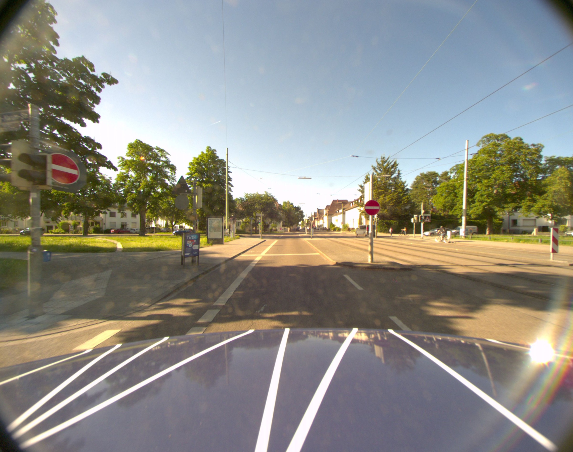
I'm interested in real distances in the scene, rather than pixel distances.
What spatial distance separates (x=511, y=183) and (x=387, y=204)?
2150 centimetres

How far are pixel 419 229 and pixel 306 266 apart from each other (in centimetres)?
4335

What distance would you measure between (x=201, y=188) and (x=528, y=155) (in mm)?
42143

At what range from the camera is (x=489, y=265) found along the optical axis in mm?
8181

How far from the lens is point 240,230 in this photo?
194ft

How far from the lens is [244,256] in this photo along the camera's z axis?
1184cm

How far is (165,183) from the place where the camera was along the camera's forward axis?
31859mm

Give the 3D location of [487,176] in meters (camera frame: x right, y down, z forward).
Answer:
(26.80, -6.87, 26.93)

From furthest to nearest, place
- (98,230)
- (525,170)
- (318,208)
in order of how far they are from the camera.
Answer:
(98,230) > (318,208) > (525,170)

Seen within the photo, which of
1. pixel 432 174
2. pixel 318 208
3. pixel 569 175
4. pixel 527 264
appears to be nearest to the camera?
pixel 527 264

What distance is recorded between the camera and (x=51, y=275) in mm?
6719

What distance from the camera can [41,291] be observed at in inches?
207

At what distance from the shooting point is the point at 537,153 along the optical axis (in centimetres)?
2289

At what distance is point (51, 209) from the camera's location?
34.8 metres

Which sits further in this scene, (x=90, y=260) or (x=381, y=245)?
(x=381, y=245)

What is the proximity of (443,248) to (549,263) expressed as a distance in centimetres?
546

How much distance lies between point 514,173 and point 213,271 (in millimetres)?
38726

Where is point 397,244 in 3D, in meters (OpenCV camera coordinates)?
(9.63, 1.43, 17.68)

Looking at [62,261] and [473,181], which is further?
[473,181]

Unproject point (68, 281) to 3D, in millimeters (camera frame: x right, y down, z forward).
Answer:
(-6653, 1628, 6116)

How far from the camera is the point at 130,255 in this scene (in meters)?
11.0

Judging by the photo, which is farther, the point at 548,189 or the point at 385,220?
the point at 385,220

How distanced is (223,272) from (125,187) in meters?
32.3
